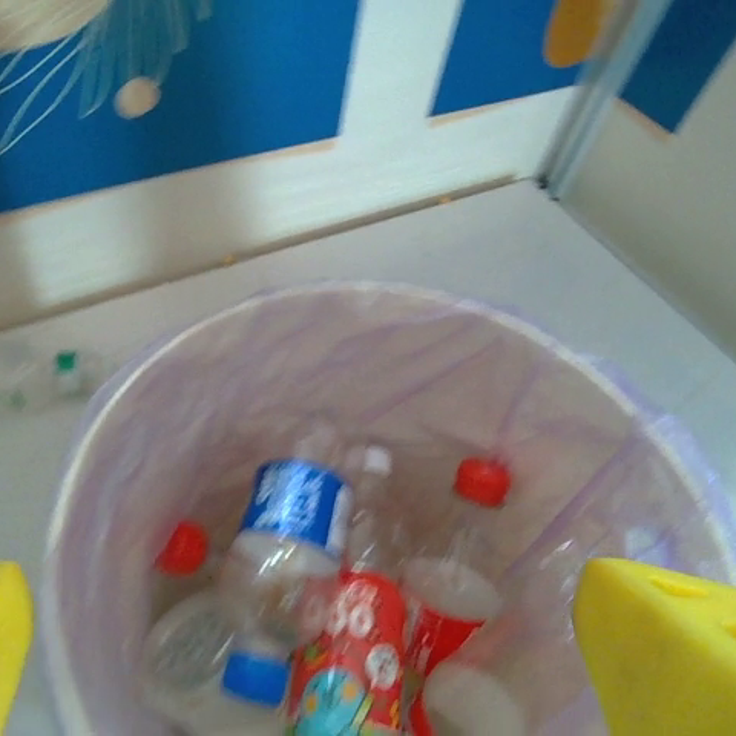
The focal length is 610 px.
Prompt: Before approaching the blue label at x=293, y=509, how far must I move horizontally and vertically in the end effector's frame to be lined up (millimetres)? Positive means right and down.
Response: [-2, 133]

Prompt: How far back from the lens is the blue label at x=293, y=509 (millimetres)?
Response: 317

